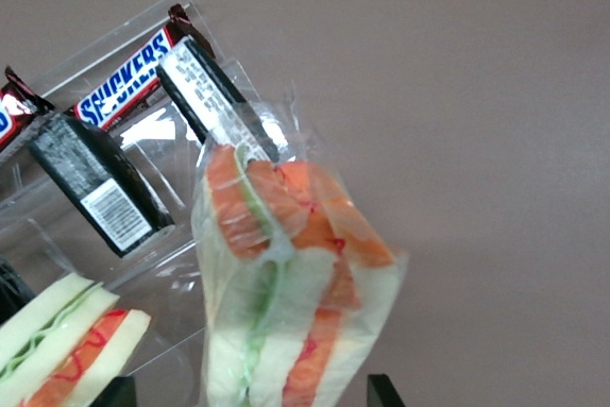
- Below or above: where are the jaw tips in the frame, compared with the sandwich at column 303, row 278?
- below
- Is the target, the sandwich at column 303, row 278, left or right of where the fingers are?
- right
